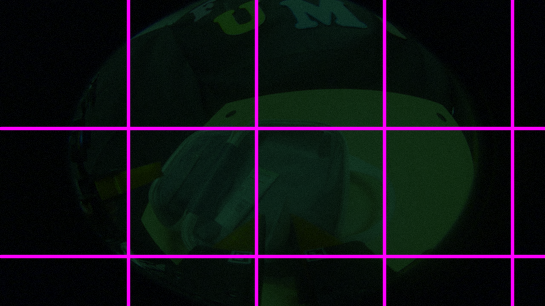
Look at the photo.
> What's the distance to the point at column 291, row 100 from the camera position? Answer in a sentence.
In camera coordinates, the point at column 291, row 100 has a depth of 495 mm.
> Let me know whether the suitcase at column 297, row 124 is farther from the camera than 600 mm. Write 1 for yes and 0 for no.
0
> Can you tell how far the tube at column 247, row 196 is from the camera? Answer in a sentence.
The tube at column 247, row 196 lies at roughly 250 mm from the camera.
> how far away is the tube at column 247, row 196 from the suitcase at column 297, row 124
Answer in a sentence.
The estimated distance from the tube at column 247, row 196 to the suitcase at column 297, row 124 is 178 mm.
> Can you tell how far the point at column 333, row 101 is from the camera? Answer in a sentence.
The point at column 333, row 101 is at a depth of 399 mm.
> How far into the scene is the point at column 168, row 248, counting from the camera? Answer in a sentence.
Seen from the camera, the point at column 168, row 248 lies at a depth of 229 mm.
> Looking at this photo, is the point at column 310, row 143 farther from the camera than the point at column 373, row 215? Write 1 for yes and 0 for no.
1
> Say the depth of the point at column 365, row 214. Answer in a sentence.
Looking through the camera, the point at column 365, row 214 is about 174 mm away.
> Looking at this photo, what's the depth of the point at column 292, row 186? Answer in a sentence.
The depth at the point at column 292, row 186 is 247 mm.
